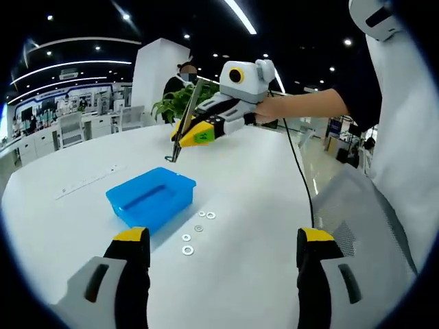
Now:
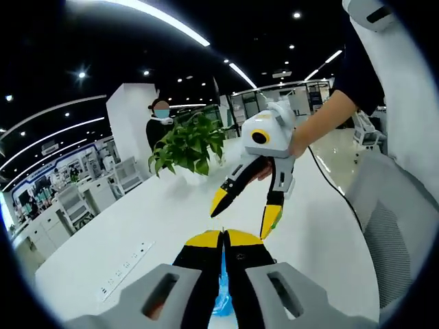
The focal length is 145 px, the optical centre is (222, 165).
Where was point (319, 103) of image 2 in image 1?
[336, 132]
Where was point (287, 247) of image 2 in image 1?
[231, 210]
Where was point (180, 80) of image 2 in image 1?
[215, 55]
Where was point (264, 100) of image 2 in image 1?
hidden
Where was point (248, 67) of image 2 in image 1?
[284, 71]
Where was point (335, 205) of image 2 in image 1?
[297, 202]
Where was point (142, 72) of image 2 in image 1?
[183, 34]
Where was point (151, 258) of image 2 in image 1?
[115, 176]
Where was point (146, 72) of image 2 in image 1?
[187, 36]
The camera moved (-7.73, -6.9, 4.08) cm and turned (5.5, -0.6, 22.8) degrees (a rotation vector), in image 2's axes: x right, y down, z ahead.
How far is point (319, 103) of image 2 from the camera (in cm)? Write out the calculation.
Same point in image 1: (336, 132)
Lens distortion: too large to triangulate
Depth by eye ≈ 463.9 cm
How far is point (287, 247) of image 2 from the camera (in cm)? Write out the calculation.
Same point in image 1: (231, 210)
Lens distortion: too large to triangulate
Depth by eye ≈ 26.1 cm
